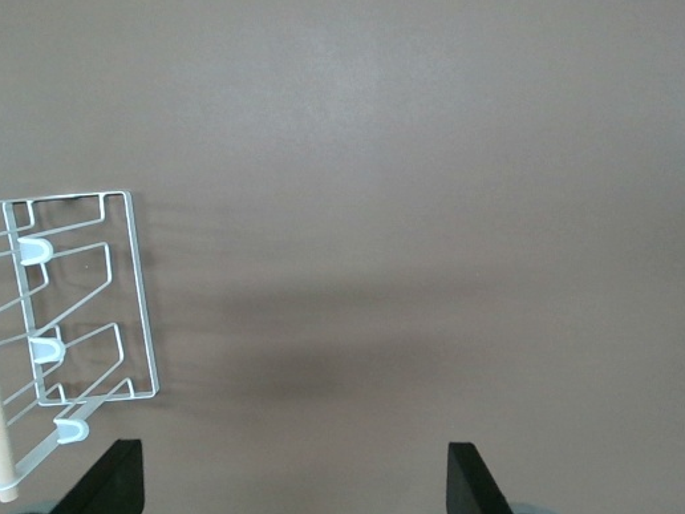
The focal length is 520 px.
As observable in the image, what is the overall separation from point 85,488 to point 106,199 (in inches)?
18.52

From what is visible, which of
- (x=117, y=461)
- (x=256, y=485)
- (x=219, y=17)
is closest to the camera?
(x=117, y=461)

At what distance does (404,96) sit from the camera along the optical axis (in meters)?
0.522

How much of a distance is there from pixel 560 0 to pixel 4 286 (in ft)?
2.134

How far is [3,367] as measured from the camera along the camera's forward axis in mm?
564

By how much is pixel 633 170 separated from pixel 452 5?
0.253m

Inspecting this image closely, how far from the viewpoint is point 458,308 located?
0.561m

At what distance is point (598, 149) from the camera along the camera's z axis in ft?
1.751

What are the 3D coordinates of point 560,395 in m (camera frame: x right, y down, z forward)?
(0.244, 0.155, 0.579)

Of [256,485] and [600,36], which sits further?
[256,485]

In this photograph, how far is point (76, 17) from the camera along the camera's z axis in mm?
504

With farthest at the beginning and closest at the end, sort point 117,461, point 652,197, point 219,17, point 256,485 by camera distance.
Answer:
point 256,485 > point 652,197 > point 219,17 > point 117,461

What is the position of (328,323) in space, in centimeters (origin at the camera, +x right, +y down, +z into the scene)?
(-1.5, 7.2, 56.2)

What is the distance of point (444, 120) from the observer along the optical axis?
1.728 ft

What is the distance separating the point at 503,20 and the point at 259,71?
24.9 cm

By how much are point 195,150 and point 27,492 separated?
44.8cm

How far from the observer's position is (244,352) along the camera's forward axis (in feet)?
1.857

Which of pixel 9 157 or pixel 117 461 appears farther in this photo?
pixel 9 157

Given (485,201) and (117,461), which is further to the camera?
(485,201)

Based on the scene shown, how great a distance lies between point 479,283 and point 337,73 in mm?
265

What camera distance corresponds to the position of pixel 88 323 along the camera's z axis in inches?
21.93

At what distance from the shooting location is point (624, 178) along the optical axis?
53.9cm

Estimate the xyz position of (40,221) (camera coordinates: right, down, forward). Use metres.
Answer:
(-0.322, -0.038, 0.537)
